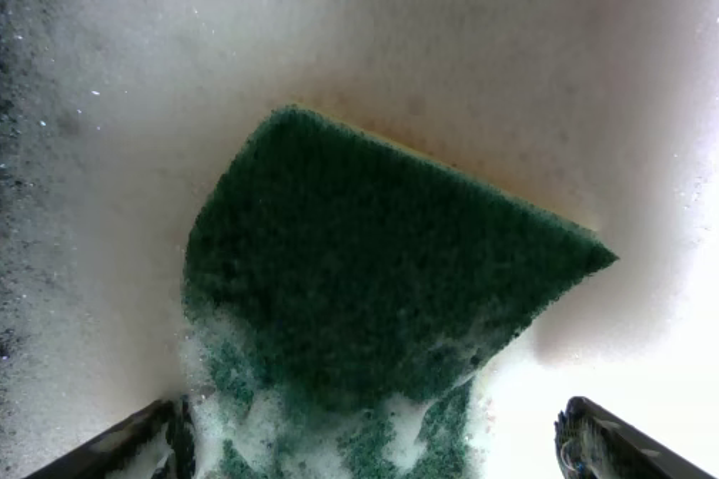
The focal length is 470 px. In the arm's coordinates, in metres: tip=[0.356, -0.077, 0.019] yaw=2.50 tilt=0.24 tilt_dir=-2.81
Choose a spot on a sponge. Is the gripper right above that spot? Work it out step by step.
Sponge: pixel (378, 265)
Where the gripper would land: (373, 421)
Error right in the image: about 0.001 m
Error up in the image: about 0.034 m
Image right, in the arm's axes = (cos(yaw), sin(yaw)) = (cos(2.50), sin(2.50)) = (-0.801, 0.598)
Image up, in the arm's axes = (-sin(yaw), cos(yaw)) = (-0.598, -0.801)
Move = error right * image right + error up * image up = 0.001 * (-0.801, 0.598) + 0.034 * (-0.598, -0.801) = (-0.021, -0.027) m
Goal = tip + move = (0.356, -0.077) + (-0.021, -0.027) = (0.335, -0.104) m
Length of the move = sqrt((-0.021)^2 + (-0.027)^2) = 0.034 m
Lined up (within 0.02 m)? 0.034 >= 0.02, so no
